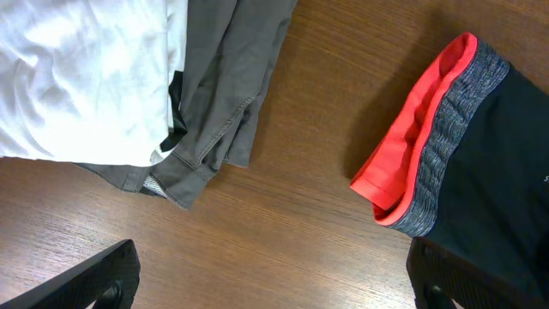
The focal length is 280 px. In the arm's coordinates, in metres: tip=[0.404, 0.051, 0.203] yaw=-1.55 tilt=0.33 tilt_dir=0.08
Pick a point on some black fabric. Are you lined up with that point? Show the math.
Black fabric: pixel (491, 227)
Going straight down, the gripper lands at: (278, 161)
Error right in the picture ~ 0.229 m
Error up in the picture ~ -0.069 m
Picture right, in the arm's axes = (cos(yaw), sin(yaw)) = (cos(-1.55), sin(-1.55)) = (0.021, -1.000)
Picture up, in the arm's axes = (-sin(yaw), cos(yaw)) = (1.000, 0.021)
Move = error right * picture right + error up * picture up = 0.229 * (0.021, -1.000) + (-0.069) * (1.000, 0.021) = (-0.064, -0.230) m
New position = tip + move = (0.404, 0.051) + (-0.064, -0.230) = (0.340, -0.179) m
Length of the move = sqrt((-0.064)**2 + (-0.230)**2) = 0.239 m
Lined up (within 0.02 m)? 0.239 >= 0.02, so no
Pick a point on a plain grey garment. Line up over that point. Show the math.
Plain grey garment: pixel (237, 28)
Going straight down, the gripper lands at: (278, 161)
Error right in the picture ~ -0.037 m
Error up in the picture ~ 0.125 m
Picture right, in the arm's axes = (cos(yaw), sin(yaw)) = (cos(-1.55), sin(-1.55)) = (0.021, -1.000)
Picture up, in the arm's axes = (-sin(yaw), cos(yaw)) = (1.000, 0.021)
Move = error right * picture right + error up * picture up = -0.037 * (0.021, -1.000) + 0.125 * (1.000, 0.021) = (0.124, 0.040) m
New position = tip + move = (0.404, 0.051) + (0.124, 0.040) = (0.528, 0.091) m
Length of the move = sqrt(0.124**2 + 0.040**2) = 0.130 m
Already lined up (within 0.02 m)? 0.130 >= 0.02, so no
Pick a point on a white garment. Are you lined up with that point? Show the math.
White garment: pixel (92, 51)
Going straight down, the gripper lands at: (278, 161)
Error right in the picture ~ -0.137 m
Error up in the picture ~ 0.094 m
Picture right, in the arm's axes = (cos(yaw), sin(yaw)) = (cos(-1.55), sin(-1.55)) = (0.021, -1.000)
Picture up, in the arm's axes = (-sin(yaw), cos(yaw)) = (1.000, 0.021)
Move = error right * picture right + error up * picture up = -0.137 * (0.021, -1.000) + 0.094 * (1.000, 0.021) = (0.091, 0.139) m
New position = tip + move = (0.404, 0.051) + (0.091, 0.139) = (0.495, 0.190) m
Length of the move = sqrt(0.091**2 + 0.139**2) = 0.166 m
Lined up (within 0.02 m)? 0.166 >= 0.02, so no
